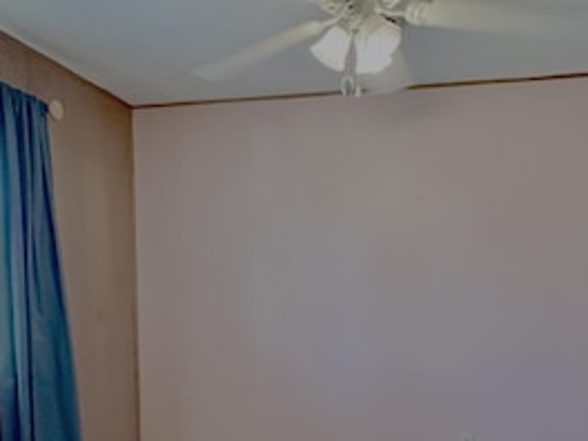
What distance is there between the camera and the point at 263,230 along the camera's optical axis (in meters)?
3.62

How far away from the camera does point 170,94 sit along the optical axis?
11.8 feet

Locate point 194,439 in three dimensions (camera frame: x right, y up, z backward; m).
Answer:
(-0.64, -1.41, -3.61)

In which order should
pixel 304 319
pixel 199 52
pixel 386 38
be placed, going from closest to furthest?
pixel 386 38 < pixel 199 52 < pixel 304 319

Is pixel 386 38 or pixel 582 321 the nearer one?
pixel 386 38

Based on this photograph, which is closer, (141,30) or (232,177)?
(141,30)

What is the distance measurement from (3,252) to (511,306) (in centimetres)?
254

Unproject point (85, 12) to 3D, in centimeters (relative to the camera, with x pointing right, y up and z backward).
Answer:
(-81, 77, -248)

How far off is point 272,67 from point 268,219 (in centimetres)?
88

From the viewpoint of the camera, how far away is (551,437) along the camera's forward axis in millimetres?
3160

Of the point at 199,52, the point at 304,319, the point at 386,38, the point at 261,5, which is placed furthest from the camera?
the point at 304,319

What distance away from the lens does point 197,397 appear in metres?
3.63

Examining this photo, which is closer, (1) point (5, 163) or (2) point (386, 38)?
(2) point (386, 38)

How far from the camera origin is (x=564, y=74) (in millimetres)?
3310

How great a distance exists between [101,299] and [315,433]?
1484mm

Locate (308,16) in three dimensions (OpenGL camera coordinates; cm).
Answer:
(5, 77, -259)

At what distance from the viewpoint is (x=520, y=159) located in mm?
3331

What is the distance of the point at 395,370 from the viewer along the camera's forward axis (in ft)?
11.1

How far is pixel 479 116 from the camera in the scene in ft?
11.1

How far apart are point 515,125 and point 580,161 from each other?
37 cm

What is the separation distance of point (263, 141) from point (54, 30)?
1.33 metres

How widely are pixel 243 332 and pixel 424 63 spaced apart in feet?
5.78

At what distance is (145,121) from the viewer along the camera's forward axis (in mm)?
3829
